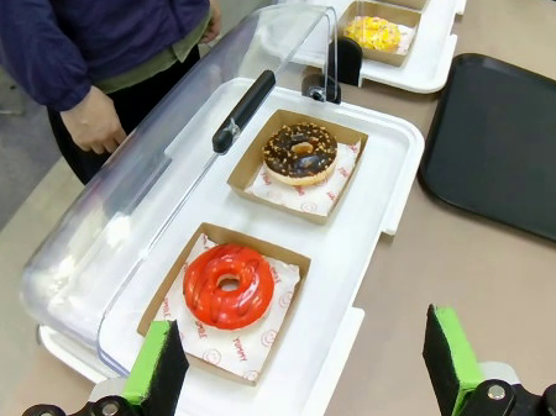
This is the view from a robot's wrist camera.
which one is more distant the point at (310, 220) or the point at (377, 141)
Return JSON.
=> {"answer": "point at (377, 141)"}
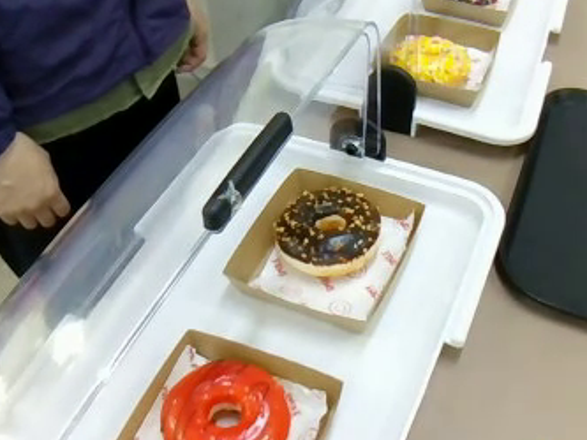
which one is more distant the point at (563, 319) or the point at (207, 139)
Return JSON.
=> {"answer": "point at (563, 319)"}
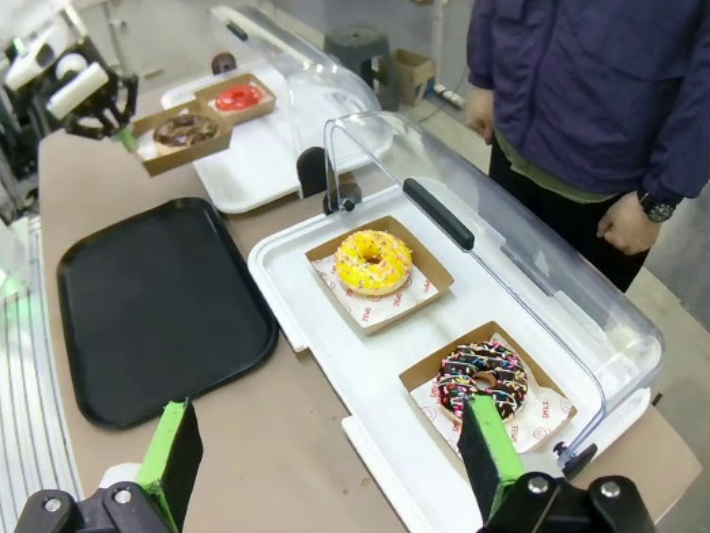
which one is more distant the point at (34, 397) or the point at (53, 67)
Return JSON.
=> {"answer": "point at (34, 397)"}
